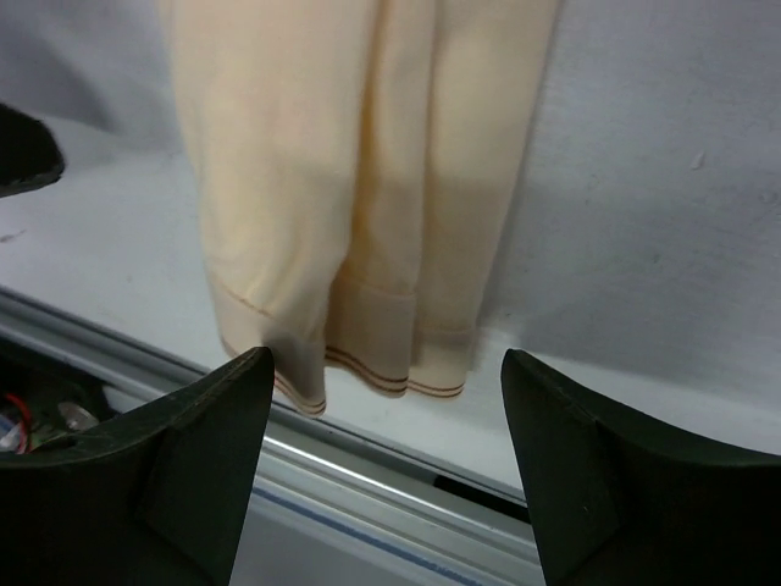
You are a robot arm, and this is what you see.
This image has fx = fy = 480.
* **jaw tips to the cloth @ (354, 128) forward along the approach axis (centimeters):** 2.0
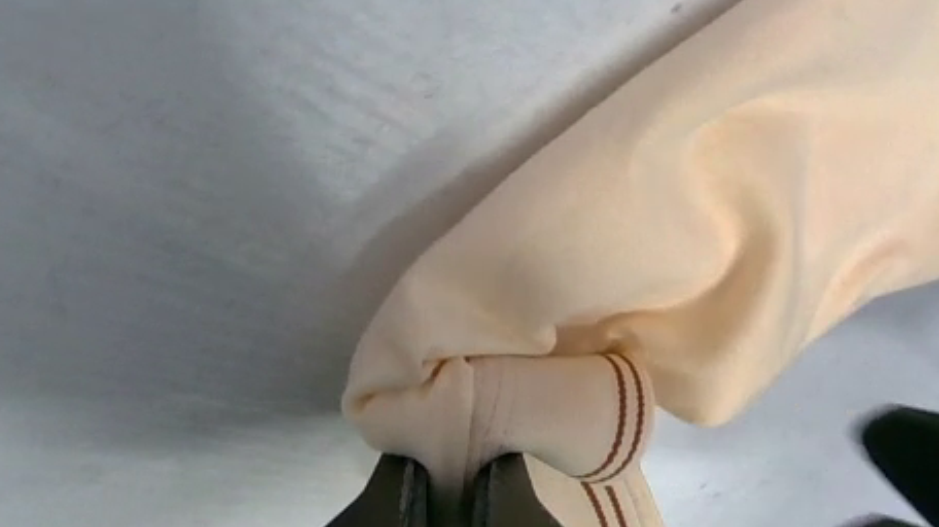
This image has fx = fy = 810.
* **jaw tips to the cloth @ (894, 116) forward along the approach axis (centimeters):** 4.8
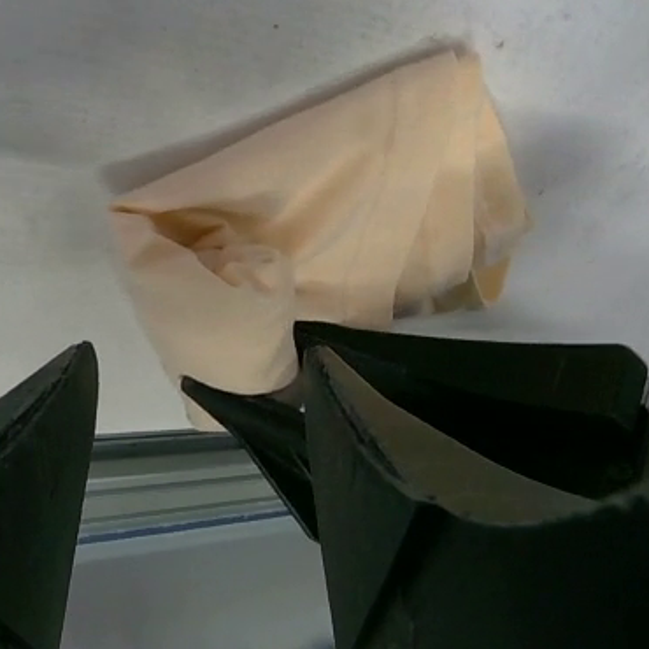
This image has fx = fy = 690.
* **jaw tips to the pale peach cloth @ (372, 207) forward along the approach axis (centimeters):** 6.3
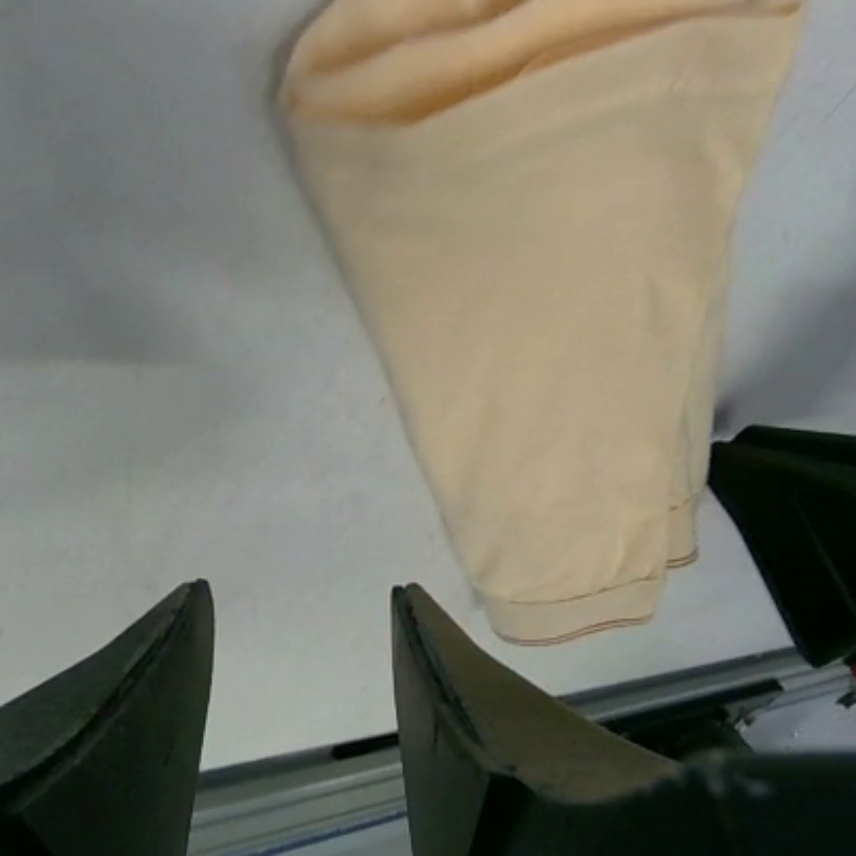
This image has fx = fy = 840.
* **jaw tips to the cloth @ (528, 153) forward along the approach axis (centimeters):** 8.9
